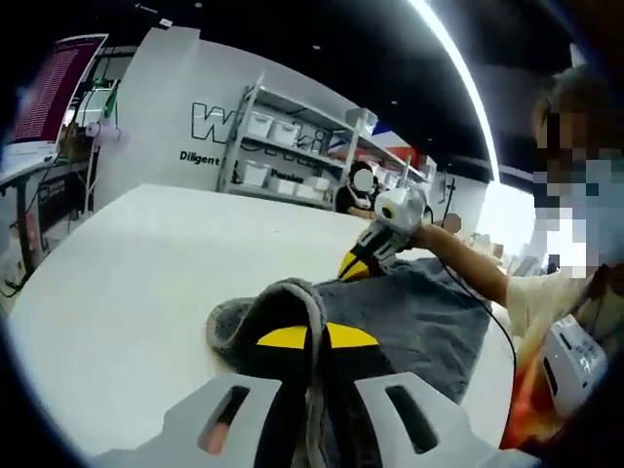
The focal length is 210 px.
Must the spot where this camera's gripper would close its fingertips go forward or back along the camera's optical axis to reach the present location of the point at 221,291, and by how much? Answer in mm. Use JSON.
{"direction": "forward", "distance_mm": 96}

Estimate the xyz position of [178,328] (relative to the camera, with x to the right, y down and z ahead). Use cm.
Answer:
(-12.1, 8.3, 14.0)

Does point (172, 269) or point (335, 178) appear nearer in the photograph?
point (172, 269)

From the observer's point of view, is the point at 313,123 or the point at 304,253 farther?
the point at 313,123

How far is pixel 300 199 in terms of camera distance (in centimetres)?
252.1

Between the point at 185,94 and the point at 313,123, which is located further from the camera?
the point at 313,123

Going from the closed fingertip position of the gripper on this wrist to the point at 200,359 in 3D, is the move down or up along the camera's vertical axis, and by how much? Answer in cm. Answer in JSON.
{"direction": "down", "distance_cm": 4.6}

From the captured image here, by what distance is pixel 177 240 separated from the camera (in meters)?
0.306

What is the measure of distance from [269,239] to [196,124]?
243.8 cm

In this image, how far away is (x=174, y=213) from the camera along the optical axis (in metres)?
0.441

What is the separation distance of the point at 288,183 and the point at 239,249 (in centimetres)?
219.9

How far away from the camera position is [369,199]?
6.186 ft

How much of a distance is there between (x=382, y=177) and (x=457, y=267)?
3.356m

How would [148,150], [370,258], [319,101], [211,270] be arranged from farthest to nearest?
[319,101] > [148,150] > [370,258] > [211,270]

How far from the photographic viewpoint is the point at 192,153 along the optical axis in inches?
81.94

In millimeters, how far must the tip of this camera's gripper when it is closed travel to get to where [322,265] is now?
265

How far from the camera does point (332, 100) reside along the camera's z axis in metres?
2.950

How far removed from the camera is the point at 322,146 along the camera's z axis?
10.286 feet

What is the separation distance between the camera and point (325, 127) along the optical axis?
2.885 meters

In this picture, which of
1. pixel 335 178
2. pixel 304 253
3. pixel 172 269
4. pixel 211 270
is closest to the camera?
pixel 172 269

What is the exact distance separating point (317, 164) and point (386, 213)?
10.060 feet

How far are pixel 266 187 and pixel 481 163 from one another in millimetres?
5250

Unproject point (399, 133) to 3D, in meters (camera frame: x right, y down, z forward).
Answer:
(1.921, -2.313, 4.065)

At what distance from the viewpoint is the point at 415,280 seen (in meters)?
0.340

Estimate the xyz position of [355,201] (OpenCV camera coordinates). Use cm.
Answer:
(35.0, -28.7, 177.7)

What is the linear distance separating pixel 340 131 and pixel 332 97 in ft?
2.455

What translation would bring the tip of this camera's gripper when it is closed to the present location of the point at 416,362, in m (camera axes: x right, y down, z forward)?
(0.107, 0.081, 0.039)
